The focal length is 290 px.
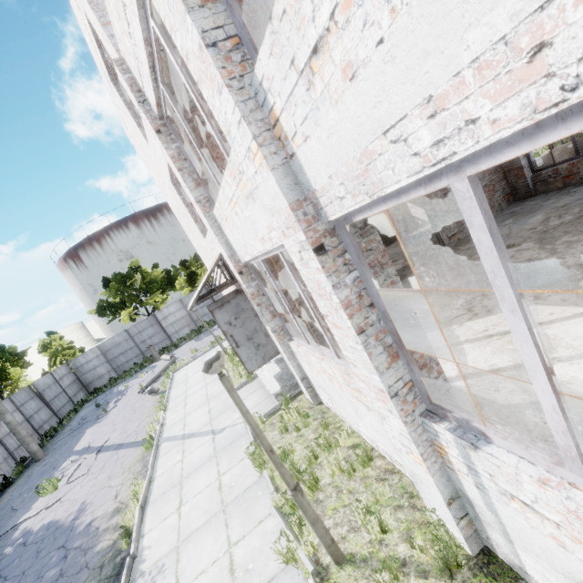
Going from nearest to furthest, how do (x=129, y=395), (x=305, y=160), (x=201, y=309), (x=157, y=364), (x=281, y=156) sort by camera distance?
1. (x=305, y=160)
2. (x=281, y=156)
3. (x=129, y=395)
4. (x=157, y=364)
5. (x=201, y=309)

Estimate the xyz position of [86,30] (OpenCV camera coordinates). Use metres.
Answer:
(-5.77, -7.33, 8.19)

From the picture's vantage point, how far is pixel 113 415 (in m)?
16.7

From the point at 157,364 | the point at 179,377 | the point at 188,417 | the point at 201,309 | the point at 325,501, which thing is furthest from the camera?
the point at 201,309

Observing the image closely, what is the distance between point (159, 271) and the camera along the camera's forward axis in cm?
3406

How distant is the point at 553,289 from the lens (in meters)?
4.98

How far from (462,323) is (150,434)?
11115 mm

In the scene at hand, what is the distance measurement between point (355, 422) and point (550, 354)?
10.7 feet

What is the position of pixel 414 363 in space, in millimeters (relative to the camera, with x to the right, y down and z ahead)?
(1225, 710, 2893)

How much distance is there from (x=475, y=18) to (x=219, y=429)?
9.97m

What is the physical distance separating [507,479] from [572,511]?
17.4 inches

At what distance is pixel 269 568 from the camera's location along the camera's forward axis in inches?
172

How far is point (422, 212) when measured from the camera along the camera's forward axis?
14.9m

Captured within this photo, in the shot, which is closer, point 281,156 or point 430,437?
point 281,156

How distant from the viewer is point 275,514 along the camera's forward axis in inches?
198

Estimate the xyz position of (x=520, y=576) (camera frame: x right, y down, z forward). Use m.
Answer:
(2.36, 2.93, 3.00)

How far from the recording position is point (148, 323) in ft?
97.0

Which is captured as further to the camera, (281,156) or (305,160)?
(281,156)

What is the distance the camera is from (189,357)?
66.4 feet

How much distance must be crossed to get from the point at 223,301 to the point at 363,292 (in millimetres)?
8252

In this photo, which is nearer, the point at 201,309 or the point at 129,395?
the point at 129,395

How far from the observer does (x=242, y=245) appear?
19.0 feet

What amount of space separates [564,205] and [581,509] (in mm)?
9318
